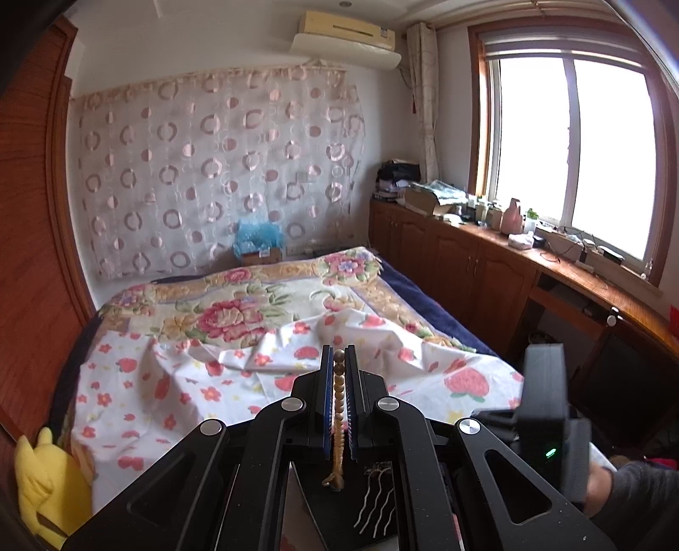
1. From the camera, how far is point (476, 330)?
142 cm
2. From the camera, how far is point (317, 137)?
174 cm
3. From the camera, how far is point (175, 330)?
86 cm
